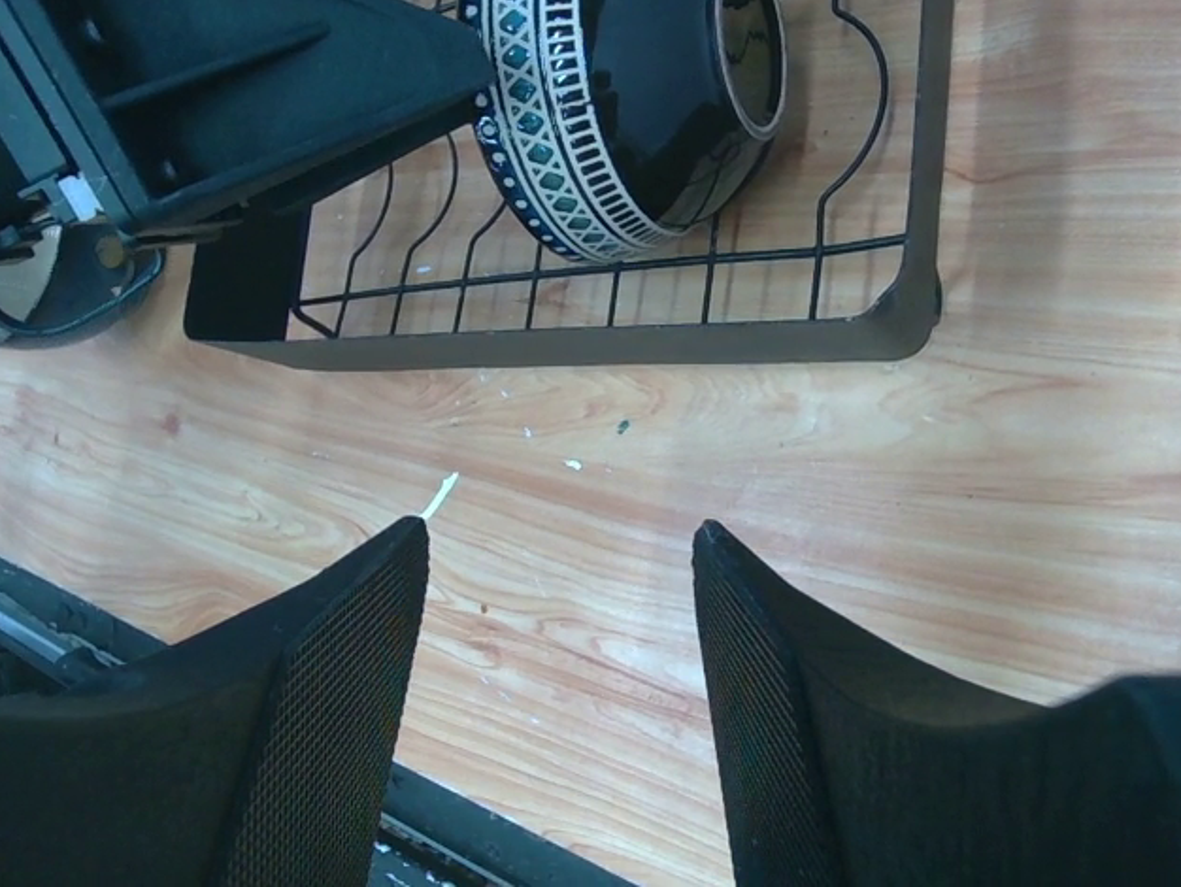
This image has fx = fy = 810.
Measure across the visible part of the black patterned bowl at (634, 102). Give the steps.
True size ≈ 8.8 cm
Opposite edges: (478, 121), (780, 121)
Size in the image = 780 - 478 = 302 px
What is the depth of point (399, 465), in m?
0.36
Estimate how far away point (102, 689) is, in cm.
7.0
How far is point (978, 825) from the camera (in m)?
0.04
